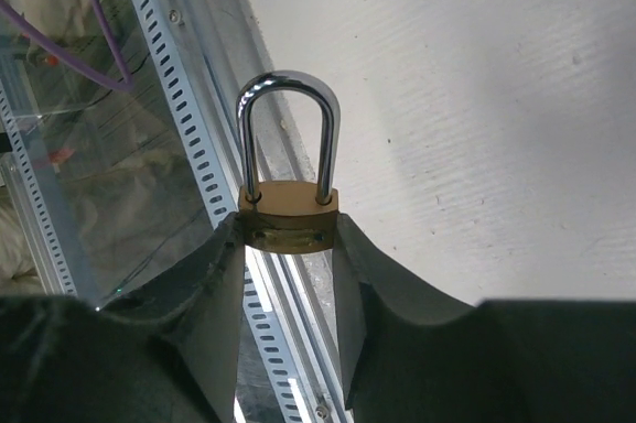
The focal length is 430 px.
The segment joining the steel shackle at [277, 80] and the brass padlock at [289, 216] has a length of 0.041 m.
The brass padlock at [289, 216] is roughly 0.026 m across.
